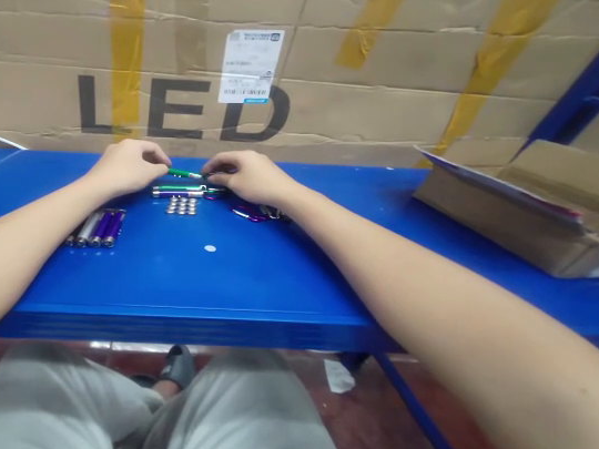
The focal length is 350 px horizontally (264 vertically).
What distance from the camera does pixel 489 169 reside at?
2.038 feet

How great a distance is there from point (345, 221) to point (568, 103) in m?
0.54

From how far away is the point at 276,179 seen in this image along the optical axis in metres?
0.41

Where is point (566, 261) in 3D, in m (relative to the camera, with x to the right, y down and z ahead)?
(0.227, 0.038, 0.459)

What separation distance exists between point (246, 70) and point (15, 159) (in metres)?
0.41

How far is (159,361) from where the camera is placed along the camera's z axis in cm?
102.9

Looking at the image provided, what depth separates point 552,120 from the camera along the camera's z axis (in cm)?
72.3

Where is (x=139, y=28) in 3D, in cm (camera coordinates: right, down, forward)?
(-19.2, -34.2, 38.7)

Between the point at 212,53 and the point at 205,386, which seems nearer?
the point at 212,53

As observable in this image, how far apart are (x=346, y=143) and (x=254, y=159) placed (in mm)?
270

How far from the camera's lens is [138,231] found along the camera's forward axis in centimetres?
34.6

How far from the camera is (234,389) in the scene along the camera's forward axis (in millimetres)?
535

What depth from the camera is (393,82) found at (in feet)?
1.91

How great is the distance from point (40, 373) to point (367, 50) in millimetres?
737

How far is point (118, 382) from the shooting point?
64.3cm

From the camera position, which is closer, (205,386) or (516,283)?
(516,283)

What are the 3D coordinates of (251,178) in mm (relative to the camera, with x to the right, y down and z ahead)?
(-51, -69, 408)

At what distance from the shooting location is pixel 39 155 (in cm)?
47.2

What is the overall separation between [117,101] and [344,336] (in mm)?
563

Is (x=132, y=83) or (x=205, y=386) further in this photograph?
(x=205, y=386)

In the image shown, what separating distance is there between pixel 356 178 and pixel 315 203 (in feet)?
0.95
